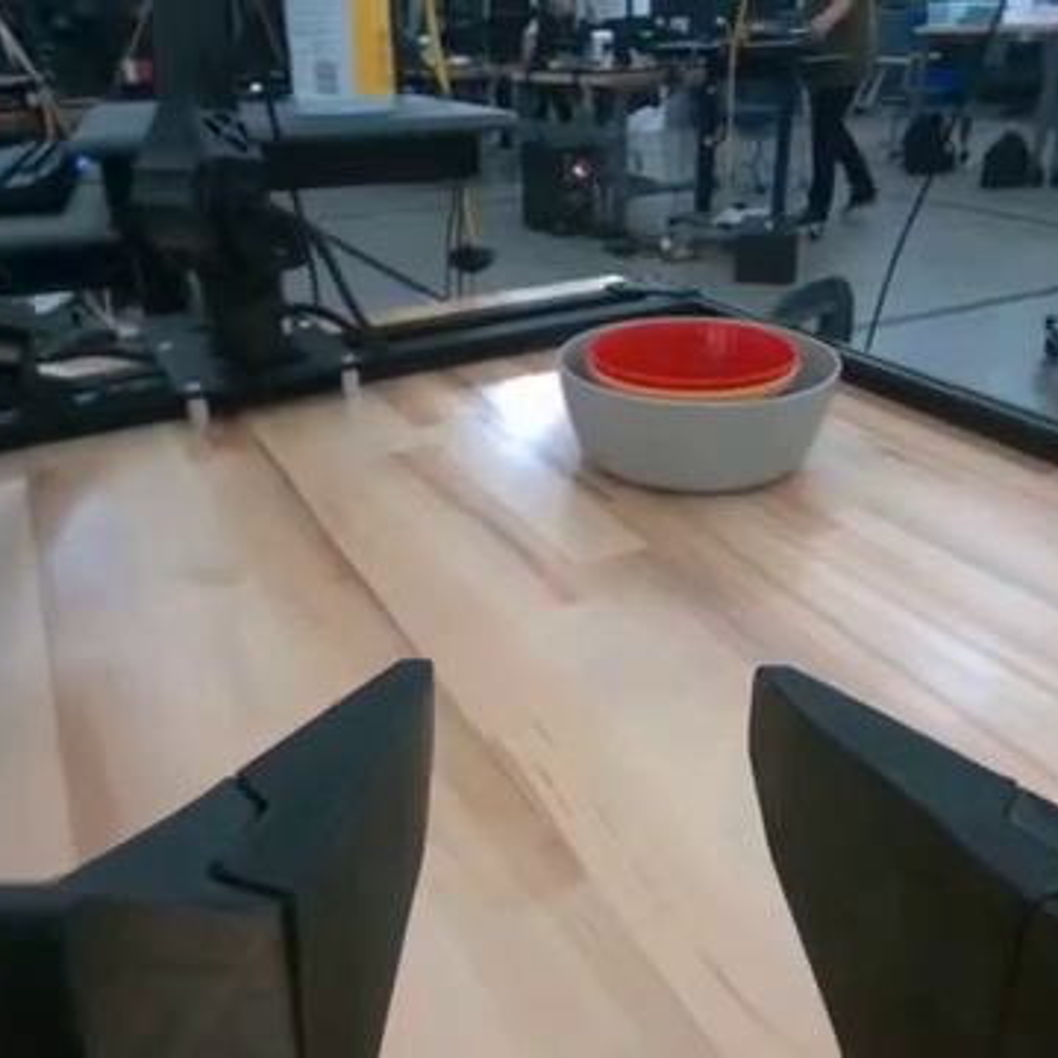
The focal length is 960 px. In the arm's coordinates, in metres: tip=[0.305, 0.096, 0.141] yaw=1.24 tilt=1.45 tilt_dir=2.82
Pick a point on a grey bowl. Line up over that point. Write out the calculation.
Grey bowl: at (703, 418)
Where the gripper would land: below the picture
Error right in the picture ~ 0.076 m
Error up in the picture ~ 0.374 m
Picture right, in the arm's axes = (cos(yaw), sin(yaw)) = (cos(1.24), sin(1.24)) = (0.325, 0.946)
Picture up, in the arm's axes = (-sin(yaw), cos(yaw)) = (-0.946, 0.325)
Move = error right * picture right + error up * picture up = 0.076 * (0.325, 0.946) + 0.374 * (-0.946, 0.325) = (-0.329, 0.193) m
Goal = tip + move = (0.305, 0.096) + (-0.329, 0.193) = (-0.024, 0.289) m
Length of the move = sqrt((-0.329)**2 + 0.193**2) = 0.381 m
Lined up to begin with (within 0.02 m)? 0.381 >= 0.02, so no
